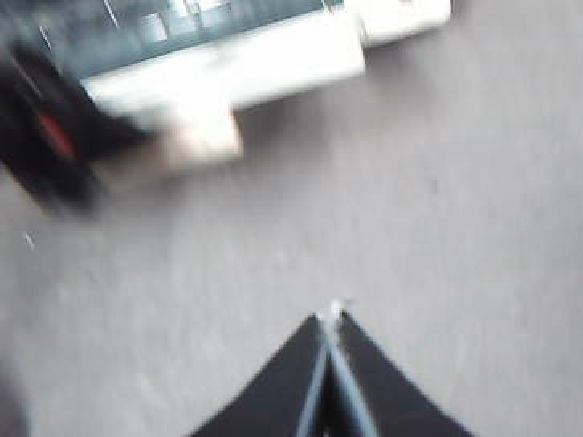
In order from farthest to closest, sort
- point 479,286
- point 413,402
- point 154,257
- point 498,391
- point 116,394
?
point 154,257 → point 116,394 → point 479,286 → point 498,391 → point 413,402

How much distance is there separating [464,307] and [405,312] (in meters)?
0.035

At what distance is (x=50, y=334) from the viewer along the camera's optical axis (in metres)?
0.500

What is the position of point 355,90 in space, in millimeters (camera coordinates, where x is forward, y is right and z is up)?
(540, 48, 96)

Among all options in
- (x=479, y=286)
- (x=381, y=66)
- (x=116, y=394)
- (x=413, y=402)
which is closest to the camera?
(x=413, y=402)

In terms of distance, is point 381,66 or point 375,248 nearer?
point 375,248

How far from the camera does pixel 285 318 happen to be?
457 mm

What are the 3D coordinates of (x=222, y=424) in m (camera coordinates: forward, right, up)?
(0.090, -0.008, -0.025)

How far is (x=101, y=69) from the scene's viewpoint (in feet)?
1.730

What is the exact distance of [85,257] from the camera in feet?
1.728

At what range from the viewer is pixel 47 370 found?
48.6 cm

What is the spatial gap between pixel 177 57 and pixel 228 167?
88mm

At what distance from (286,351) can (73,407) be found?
1.284 ft

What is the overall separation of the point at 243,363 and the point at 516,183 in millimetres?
207

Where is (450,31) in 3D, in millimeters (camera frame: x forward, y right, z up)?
(547, 122, 144)

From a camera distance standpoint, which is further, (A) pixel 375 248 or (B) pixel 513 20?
(B) pixel 513 20

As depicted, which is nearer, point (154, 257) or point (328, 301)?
point (328, 301)

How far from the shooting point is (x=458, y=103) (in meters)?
0.508

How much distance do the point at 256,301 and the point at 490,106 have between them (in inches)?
8.30

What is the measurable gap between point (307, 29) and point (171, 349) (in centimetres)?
24.0

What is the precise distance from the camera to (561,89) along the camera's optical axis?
490mm

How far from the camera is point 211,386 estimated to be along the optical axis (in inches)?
17.61

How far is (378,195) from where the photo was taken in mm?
486
